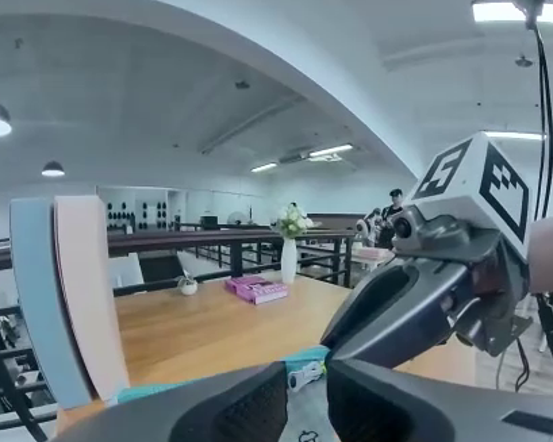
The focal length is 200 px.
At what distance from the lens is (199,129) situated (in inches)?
194.93

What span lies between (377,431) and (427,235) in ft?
0.402

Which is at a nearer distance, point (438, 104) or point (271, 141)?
point (438, 104)

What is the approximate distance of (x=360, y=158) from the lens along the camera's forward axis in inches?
196.35

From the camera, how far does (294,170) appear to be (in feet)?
19.209

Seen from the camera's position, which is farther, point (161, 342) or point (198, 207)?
point (198, 207)

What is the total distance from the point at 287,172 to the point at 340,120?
3.989 m

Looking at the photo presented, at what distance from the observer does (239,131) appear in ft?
15.926

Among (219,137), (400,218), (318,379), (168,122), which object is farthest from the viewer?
(219,137)

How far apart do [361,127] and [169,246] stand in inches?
84.32

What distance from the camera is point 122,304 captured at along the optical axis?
605mm

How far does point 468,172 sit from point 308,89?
1.791m

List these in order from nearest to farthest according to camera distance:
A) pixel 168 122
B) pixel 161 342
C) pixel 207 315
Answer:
1. pixel 161 342
2. pixel 207 315
3. pixel 168 122

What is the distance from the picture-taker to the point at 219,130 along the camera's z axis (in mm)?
5057

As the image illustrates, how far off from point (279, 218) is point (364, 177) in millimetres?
4744

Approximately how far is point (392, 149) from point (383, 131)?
344 mm

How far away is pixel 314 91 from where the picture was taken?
1566 millimetres

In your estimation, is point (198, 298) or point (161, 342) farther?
point (198, 298)

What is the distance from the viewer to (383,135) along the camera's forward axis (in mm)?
2293

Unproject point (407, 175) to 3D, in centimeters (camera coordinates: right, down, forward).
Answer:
(240.2, -95.0, 340.2)

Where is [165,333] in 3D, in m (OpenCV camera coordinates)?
(-0.296, 0.276, 0.450)

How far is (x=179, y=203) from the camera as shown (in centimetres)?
575.2

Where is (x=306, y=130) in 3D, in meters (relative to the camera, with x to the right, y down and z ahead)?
(0.653, -2.134, 4.695)
